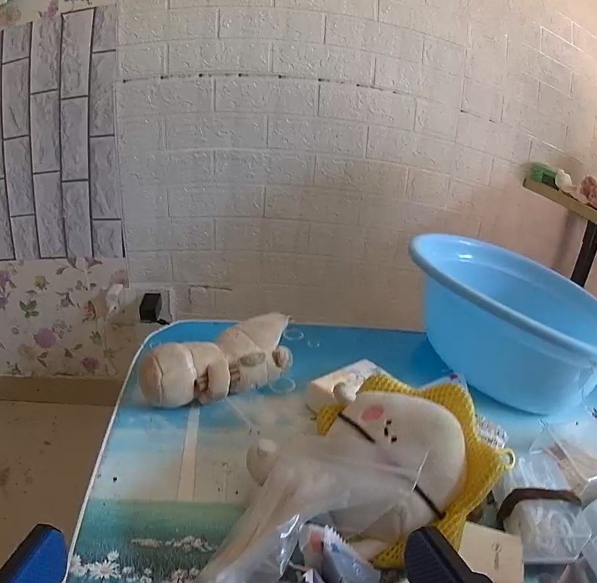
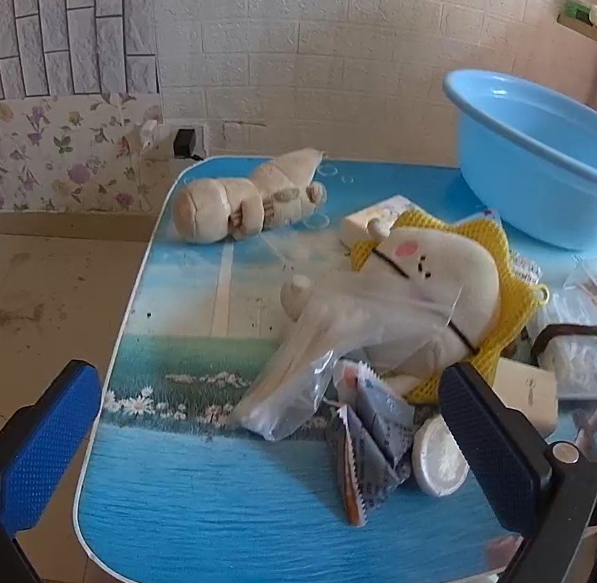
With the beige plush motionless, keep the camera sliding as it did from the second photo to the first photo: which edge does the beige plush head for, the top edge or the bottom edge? the bottom edge
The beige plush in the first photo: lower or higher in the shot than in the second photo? lower
